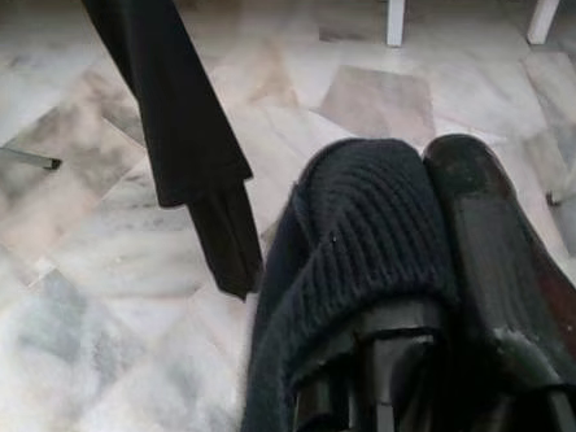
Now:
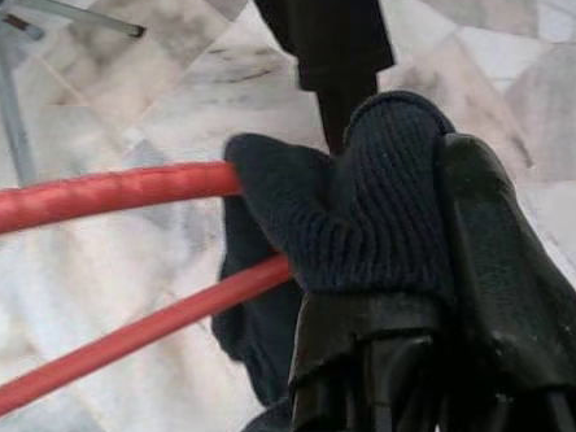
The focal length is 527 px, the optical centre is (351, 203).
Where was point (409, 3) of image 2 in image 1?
[318, 123]
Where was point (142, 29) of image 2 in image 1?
[57, 161]
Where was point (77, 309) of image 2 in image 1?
out of view
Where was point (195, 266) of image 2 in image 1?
[104, 400]
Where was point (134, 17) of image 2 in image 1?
[50, 151]
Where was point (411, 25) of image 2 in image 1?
[321, 143]
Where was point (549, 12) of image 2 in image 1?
[445, 124]
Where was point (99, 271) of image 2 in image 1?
out of view
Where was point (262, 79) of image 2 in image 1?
hidden
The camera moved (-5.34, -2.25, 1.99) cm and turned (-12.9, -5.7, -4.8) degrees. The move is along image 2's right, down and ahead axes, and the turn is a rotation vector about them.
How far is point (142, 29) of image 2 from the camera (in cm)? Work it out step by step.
Match in image 1: (57, 161)
Lens distortion: small
With the camera's turn undone = (57, 161) rotated by (12.9, 5.7, 4.8) degrees = (120, 20)
Parallax in x = 120 - 142 = -22 px
Pixels from centre = 120 - 351 = -231 px
Depth = (focal length * move right - pixels from centre * move ahead) / parallax = (527 * (-5.34) - (-231) * 1.99) / (-22) = (-2814.18 - (-459.69)) / (-22) = -2354.49 / (-22) = 107.0 cm
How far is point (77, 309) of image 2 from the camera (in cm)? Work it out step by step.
Match in image 1: out of view, so can't triangulate
Depth by eye ~ 82.4 cm
